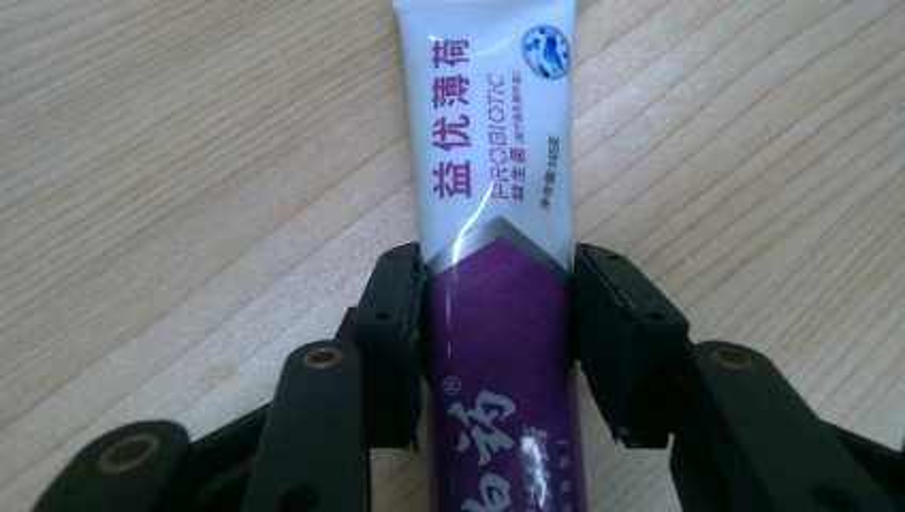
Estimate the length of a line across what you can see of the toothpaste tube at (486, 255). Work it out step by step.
True size ≈ 2.9 cm
Endpoints: (424, 257), (571, 254)
Size in pixels = √((571 - 424)² + (257 - 254)²) = 147 px
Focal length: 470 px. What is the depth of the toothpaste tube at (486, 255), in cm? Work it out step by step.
Depth = focal length · true size / size in pixels = 470 · 2.9 / 147 = 9.3 cm
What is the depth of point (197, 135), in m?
0.117
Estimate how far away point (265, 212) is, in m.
0.115
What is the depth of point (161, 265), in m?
0.113
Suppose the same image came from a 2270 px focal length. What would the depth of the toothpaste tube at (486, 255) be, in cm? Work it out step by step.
Depth = focal length · true size / size in pixels = 2270 · 2.9 / 147 = 44.8 cm
